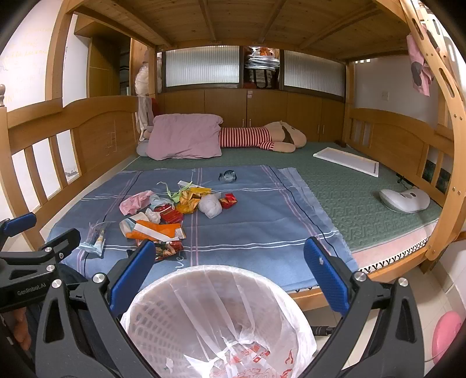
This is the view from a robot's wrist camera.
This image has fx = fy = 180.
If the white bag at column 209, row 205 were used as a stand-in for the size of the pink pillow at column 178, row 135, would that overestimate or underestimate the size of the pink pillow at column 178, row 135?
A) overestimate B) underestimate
B
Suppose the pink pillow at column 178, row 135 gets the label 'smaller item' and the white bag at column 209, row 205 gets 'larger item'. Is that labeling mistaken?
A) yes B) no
A
